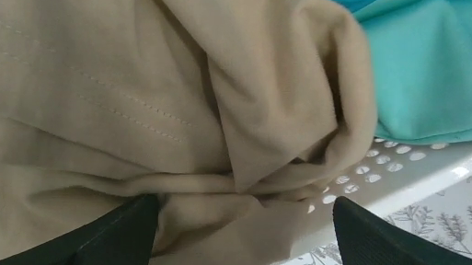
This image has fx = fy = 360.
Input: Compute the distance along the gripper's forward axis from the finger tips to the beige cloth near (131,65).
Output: 1.4cm.
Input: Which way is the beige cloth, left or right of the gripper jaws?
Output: Left.
